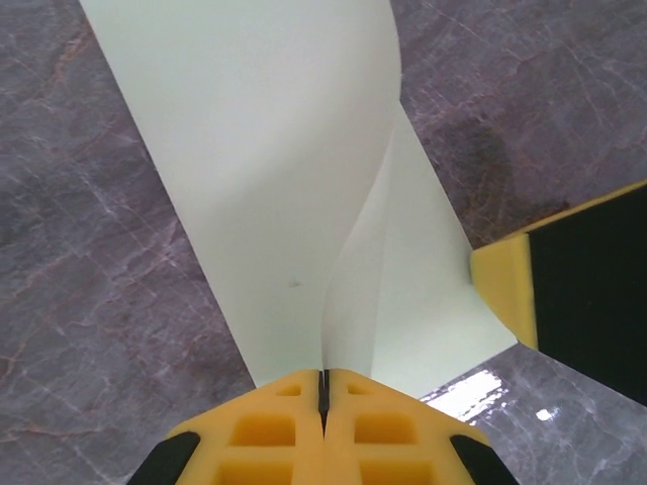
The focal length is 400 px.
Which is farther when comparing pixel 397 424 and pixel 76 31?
pixel 76 31

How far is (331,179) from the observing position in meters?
0.149

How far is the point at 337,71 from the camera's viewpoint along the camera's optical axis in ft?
0.502

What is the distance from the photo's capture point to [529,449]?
0.490ft

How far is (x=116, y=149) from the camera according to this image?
0.140 m

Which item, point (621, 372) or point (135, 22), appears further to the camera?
point (135, 22)

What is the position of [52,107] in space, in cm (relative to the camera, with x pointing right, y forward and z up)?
(-9.3, 13.8, 4.8)

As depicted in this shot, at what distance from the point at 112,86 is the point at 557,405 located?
205mm

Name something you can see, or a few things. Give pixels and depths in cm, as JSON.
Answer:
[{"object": "paper", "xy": [263, 152], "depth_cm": 14.6}]

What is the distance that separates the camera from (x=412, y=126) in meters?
0.155

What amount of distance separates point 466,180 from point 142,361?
0.136m

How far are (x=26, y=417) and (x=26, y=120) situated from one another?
0.100 m

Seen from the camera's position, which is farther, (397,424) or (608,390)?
(608,390)

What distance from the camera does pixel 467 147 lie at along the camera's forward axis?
157 millimetres

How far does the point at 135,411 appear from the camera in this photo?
0.132 metres

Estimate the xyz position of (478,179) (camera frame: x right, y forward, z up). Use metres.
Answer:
(0.063, 0.157, 0.025)

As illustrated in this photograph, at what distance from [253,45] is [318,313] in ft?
0.339

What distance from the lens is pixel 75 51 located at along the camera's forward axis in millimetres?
141
